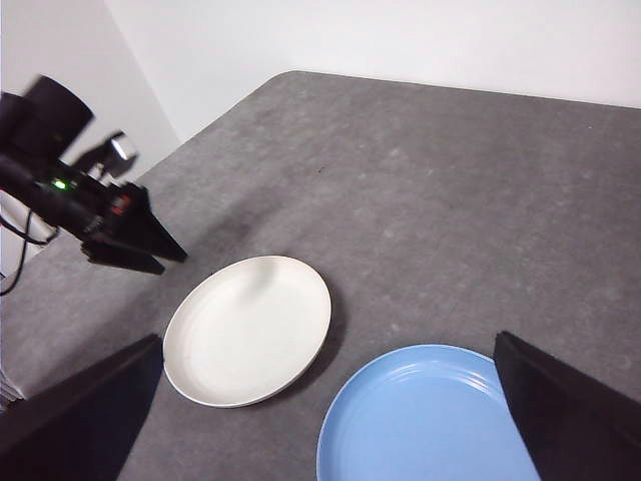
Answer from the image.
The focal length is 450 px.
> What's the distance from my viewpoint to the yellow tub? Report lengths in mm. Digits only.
no yellow tub visible
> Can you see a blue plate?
yes
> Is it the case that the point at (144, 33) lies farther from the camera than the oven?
oven not found
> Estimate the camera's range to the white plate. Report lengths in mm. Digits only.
527
